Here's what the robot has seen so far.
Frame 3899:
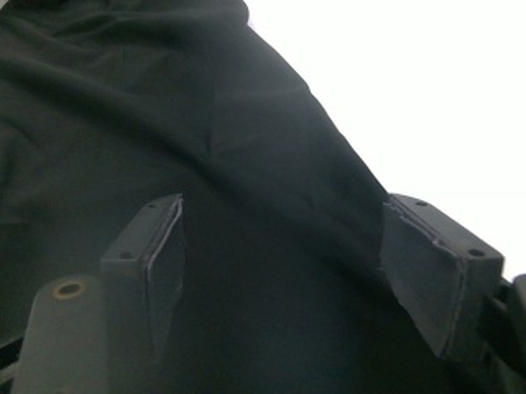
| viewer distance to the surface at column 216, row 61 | 21 cm |
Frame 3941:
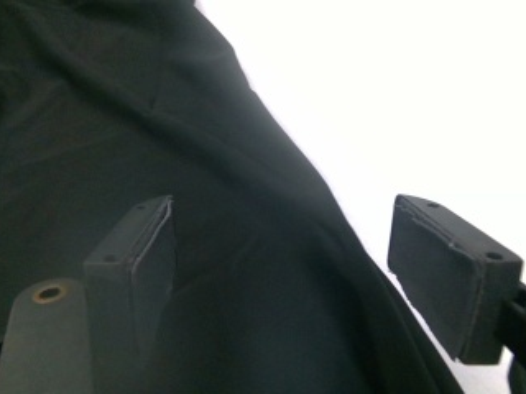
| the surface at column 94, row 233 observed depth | 16 cm |
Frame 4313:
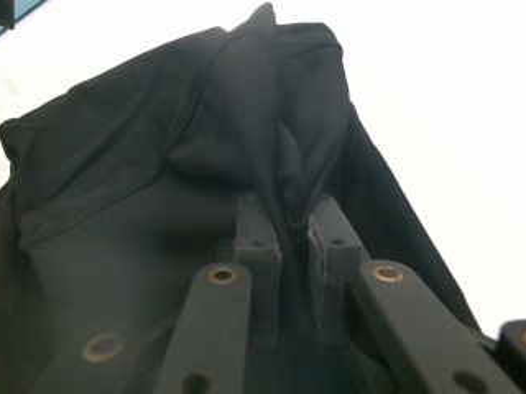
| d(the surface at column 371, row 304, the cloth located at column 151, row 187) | 12 cm |
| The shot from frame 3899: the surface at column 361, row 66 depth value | 21 cm |
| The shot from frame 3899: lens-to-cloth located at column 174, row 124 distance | 19 cm |
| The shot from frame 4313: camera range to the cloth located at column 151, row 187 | 16 cm |
